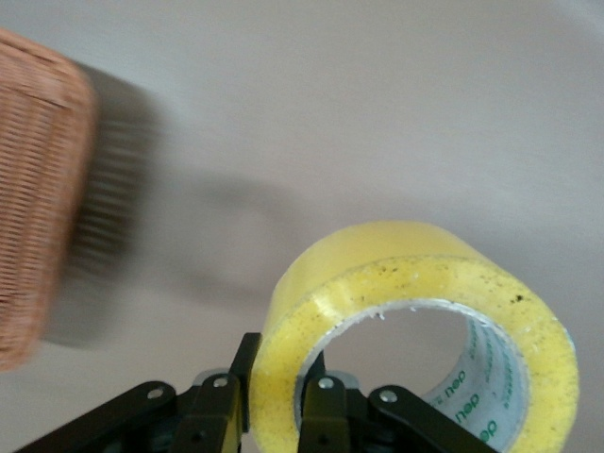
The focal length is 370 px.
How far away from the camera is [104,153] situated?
309 millimetres

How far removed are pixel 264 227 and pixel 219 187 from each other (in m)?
0.053

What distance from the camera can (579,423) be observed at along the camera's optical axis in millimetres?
380

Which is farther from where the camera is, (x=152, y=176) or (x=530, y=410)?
(x=152, y=176)

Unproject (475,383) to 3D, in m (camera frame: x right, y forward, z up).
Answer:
(0.072, 0.154, -0.065)

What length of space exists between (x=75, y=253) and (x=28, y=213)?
4.9 cm

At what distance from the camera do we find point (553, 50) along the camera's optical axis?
0.308 m

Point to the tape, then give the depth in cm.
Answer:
(395, 283), 11.1 cm

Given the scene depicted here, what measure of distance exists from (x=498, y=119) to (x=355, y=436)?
1.000ft

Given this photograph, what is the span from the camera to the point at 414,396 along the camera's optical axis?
0.110 meters

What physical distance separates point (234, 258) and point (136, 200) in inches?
3.89

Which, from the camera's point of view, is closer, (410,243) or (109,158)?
(410,243)

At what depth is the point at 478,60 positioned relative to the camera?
0.308m

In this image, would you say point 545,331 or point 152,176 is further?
point 152,176

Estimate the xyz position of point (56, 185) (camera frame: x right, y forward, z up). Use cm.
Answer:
(-21.2, 30.8, 3.8)

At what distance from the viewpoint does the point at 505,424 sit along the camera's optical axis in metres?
0.131

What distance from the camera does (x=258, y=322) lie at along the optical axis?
346 mm

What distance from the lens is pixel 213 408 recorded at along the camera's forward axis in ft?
0.334
